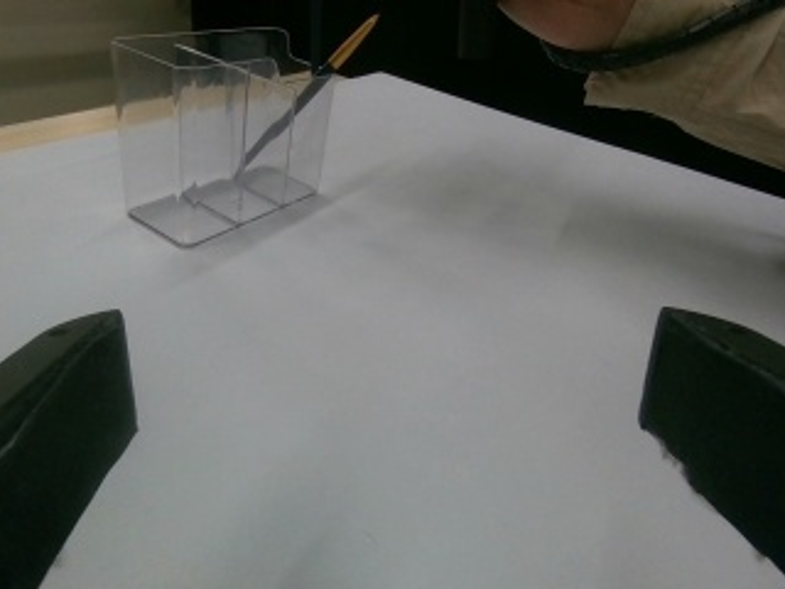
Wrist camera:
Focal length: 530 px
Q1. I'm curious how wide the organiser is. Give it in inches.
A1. 5.1 in

